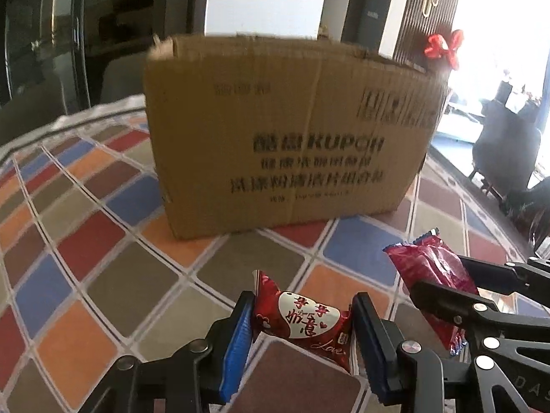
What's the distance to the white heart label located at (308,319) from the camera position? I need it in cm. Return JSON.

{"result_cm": 11}

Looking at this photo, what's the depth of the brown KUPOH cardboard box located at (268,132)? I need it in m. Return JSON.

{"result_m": 0.15}

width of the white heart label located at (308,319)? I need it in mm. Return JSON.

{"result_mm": 24}

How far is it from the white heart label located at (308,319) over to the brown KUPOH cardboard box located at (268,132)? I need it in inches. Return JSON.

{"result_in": 4}

